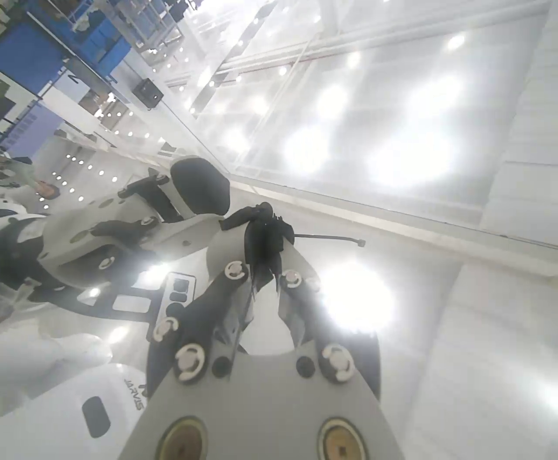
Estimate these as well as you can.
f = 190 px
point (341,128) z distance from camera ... 3.00 m
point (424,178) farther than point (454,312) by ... 0.50 m
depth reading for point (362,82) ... 3.21 m
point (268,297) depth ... 2.68 m
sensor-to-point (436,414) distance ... 1.32 m
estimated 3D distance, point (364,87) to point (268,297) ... 3.63 m
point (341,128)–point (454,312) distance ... 2.66 m
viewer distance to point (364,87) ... 3.17 m
